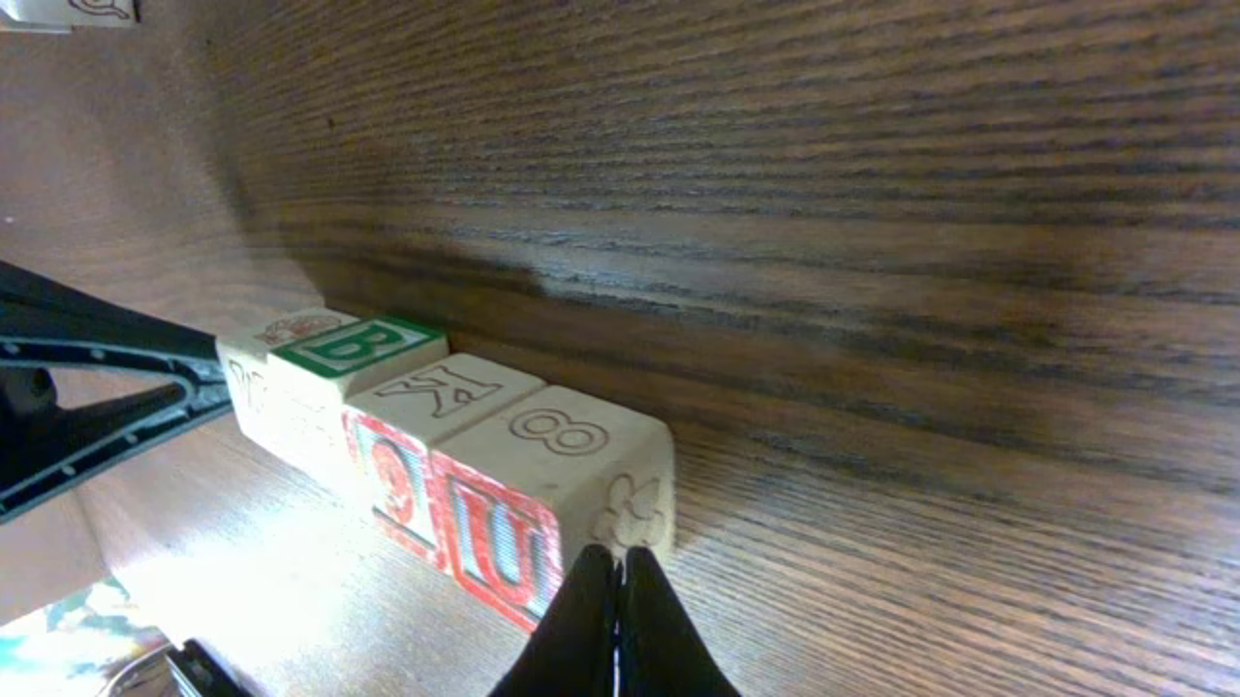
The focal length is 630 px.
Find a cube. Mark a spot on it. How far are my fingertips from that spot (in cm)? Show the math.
Where the fingertips would meet: at (613, 576), depth ≈ 9.5 cm
Cube: at (411, 413), depth ≈ 11.9 cm
Ahead = object depth − fingertip depth = 11.9 − 9.5 = 2.4 cm
Right of the fingertips ≈ -3.8 cm
Down from the fingertips ≈ -2.2 cm
Straight-line distance = √(ahead² + right² + down²) = √(2.4² + (-3.8)² + (-2.2)²) = 5.0 cm
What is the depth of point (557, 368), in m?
0.128
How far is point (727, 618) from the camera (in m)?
0.120
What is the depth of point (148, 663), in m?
1.966
